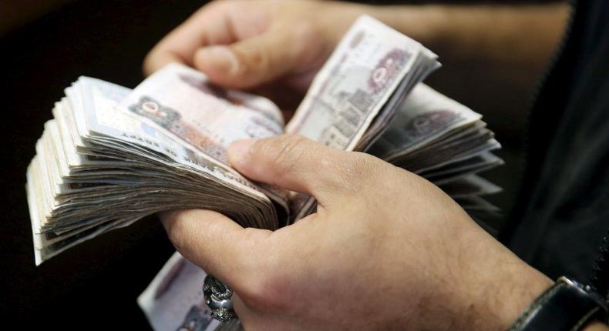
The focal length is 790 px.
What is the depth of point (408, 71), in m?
0.364
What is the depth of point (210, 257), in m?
0.312
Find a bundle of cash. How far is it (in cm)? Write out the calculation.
Location: (196, 135)
Edges: (30, 192), (473, 112)
Span in the image = √((473 − 30)² + (192 − 112)²) = 450 px
Real span ≈ 21.0 cm
Depth = focal length × real span ÷ span in the image = 790 × 21.0 ÷ 450 = 36.9 cm
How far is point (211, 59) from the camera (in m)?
0.407
